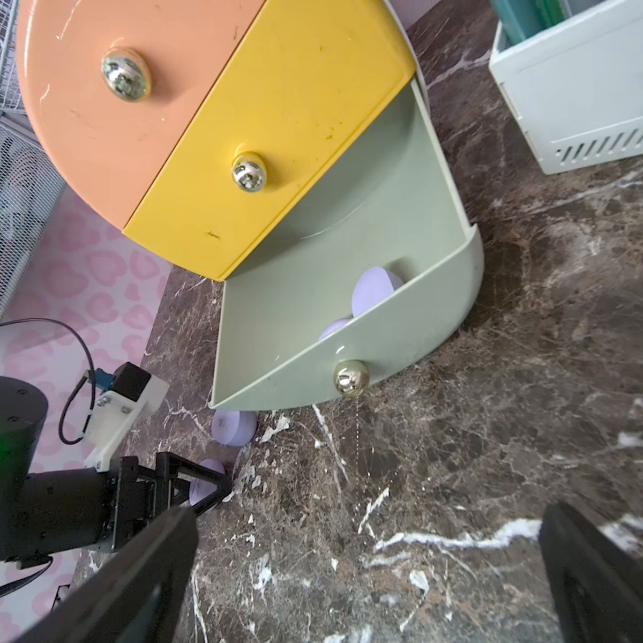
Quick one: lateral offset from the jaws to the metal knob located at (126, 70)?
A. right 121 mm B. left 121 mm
B. left 121 mm
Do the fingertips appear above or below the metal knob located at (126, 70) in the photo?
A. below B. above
A. below
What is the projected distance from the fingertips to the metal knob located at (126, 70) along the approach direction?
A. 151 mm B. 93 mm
A. 151 mm
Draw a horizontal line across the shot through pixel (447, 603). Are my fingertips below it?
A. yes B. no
B. no
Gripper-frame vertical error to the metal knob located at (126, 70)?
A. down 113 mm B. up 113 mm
B. up 113 mm
